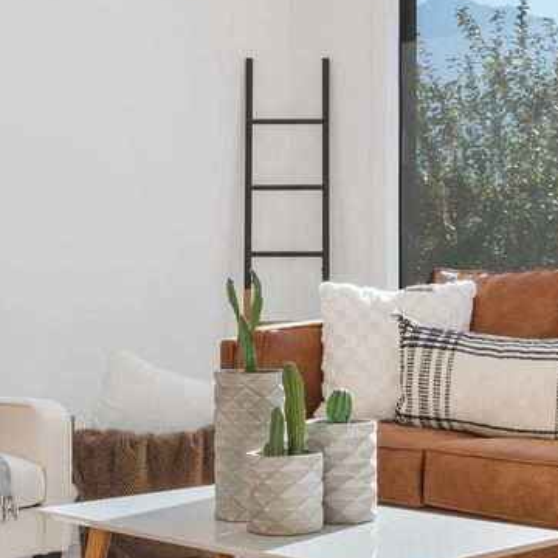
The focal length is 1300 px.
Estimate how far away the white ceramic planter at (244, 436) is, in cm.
254.1
